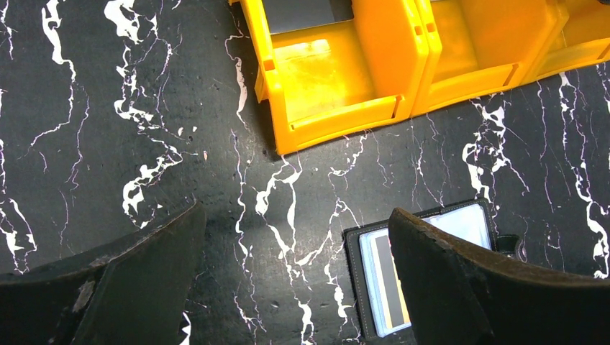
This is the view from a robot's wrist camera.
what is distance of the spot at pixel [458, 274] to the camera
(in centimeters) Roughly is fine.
8 centimetres
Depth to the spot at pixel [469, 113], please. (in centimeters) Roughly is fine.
32 centimetres
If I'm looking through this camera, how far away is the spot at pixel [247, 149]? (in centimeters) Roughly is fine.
27 centimetres
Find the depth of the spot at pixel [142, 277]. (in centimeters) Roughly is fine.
9 centimetres
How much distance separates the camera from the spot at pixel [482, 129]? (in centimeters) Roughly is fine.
32 centimetres
